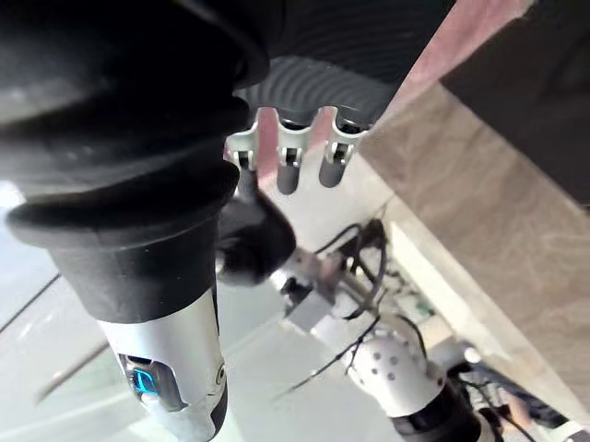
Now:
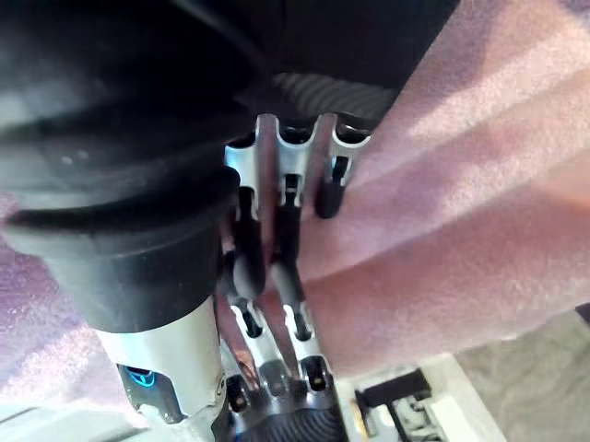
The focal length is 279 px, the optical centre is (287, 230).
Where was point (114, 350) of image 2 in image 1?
on the gripper
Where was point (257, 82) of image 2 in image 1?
on the gripper
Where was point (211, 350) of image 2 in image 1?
on the gripper
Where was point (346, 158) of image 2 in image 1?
on the gripper
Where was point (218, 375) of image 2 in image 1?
on the gripper
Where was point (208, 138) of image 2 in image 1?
on the gripper
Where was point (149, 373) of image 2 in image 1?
on the gripper
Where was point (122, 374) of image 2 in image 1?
on the gripper
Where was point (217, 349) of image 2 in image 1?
on the gripper
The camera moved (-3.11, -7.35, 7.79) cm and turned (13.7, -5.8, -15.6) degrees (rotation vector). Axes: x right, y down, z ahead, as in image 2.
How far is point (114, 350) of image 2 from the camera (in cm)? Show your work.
Same point in image 1: it moves with the camera, so can't triangulate
Depth ≈ 7.1 cm
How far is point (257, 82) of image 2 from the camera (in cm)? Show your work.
Same point in image 1: it moves with the camera, so can't triangulate
Depth ≈ 6.2 cm
